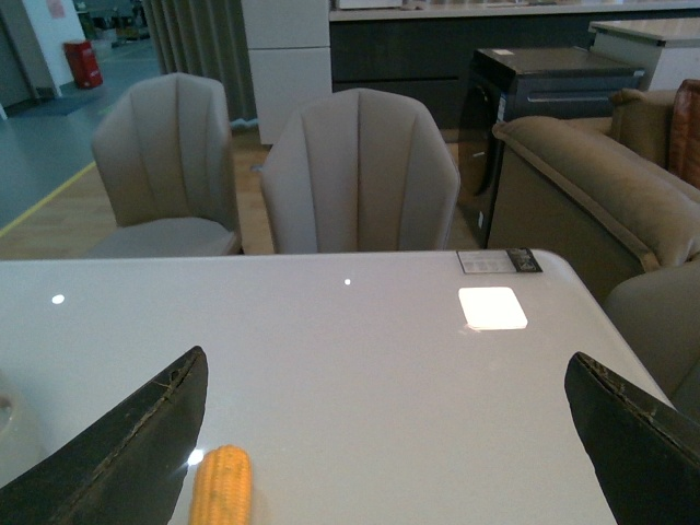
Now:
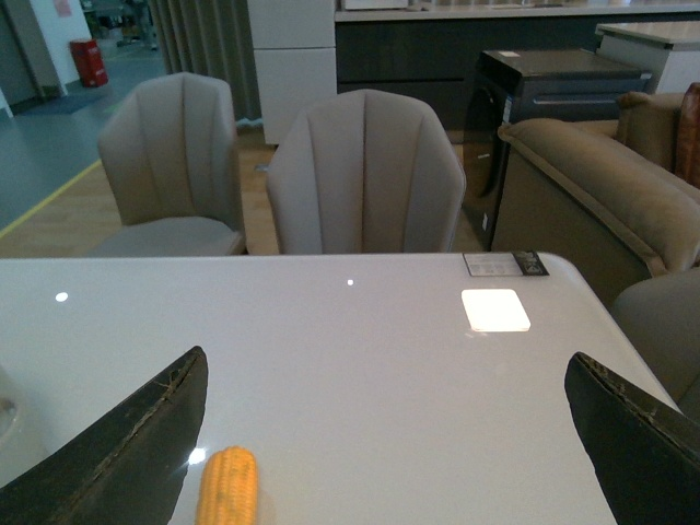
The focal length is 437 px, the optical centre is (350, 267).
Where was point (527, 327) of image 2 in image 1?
[524, 325]
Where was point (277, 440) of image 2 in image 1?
[271, 438]
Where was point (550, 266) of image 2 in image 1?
[544, 263]
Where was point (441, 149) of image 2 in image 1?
[435, 147]
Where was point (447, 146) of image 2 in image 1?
[442, 144]
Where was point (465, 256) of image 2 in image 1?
[459, 254]
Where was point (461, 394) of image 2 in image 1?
[455, 391]
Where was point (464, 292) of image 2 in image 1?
[461, 290]
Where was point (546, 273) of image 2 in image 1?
[540, 270]
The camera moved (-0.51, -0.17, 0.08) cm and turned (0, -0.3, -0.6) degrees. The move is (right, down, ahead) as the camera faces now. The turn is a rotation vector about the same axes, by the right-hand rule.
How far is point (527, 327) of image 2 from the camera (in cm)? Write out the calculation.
Same point in image 1: (524, 325)
Lens distortion: small
With the camera's turn undone = (524, 325) rotated by (0, 0.3, 0.6) degrees = (526, 327)
Disparity in x = 526 - 527 = -1 px, too small to triangulate
Depth by eye ≈ 65.6 cm
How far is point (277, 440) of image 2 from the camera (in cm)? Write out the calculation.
Same point in image 1: (271, 438)
Lens distortion: small
With the camera's turn undone = (271, 438) rotated by (0, 0.3, 0.6) degrees = (272, 437)
Disparity in x = 272 - 277 = -5 px, too small to triangulate
Depth by eye ≈ 48.3 cm
